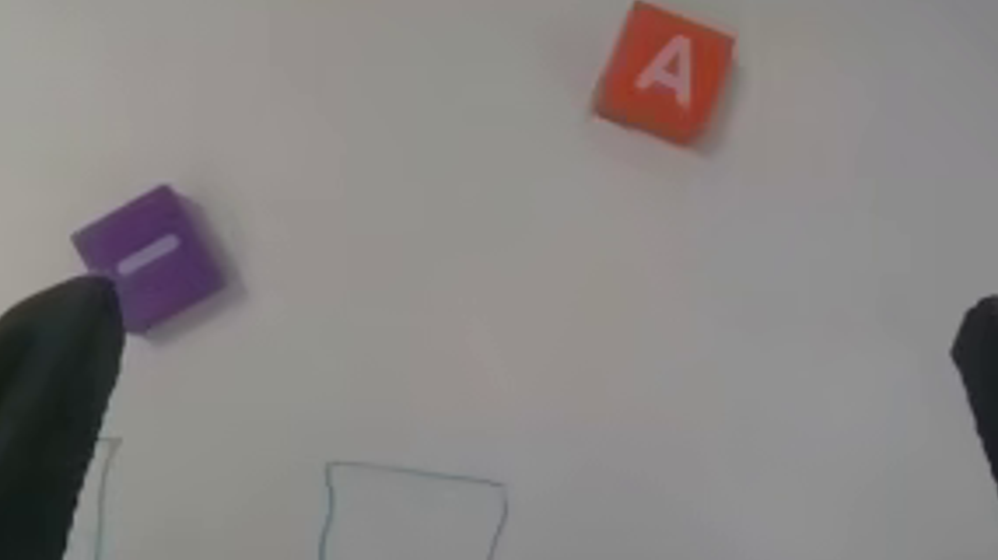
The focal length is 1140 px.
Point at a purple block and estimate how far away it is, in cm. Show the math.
Position in the image: (145, 250)
Endpoints: (120, 206), (177, 311)
Span in the image = √((177 − 120)² + (311 − 206)²) = 119 px
Physical span ≈ 3.1 cm
Distance = focal length × physical span ÷ span in the image = 1140 × 3.1 ÷ 119 = 29.7 cm
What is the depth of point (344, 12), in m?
0.32
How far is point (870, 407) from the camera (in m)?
0.33
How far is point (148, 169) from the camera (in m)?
0.32
